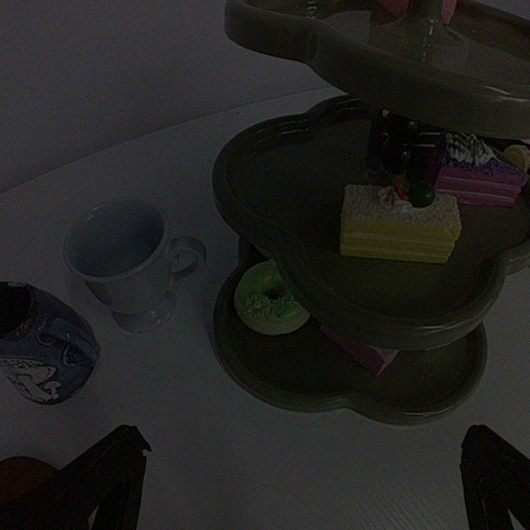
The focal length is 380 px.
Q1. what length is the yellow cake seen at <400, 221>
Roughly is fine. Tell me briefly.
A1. 7 centimetres.

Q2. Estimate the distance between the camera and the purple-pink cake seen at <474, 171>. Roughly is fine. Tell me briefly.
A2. Around 23 centimetres.

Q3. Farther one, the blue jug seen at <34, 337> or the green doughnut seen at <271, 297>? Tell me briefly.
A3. My answer is the green doughnut.

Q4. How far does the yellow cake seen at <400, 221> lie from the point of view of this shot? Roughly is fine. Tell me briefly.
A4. Around 19 centimetres.

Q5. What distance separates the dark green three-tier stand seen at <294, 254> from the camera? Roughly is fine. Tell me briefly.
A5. It's about 20 centimetres away.

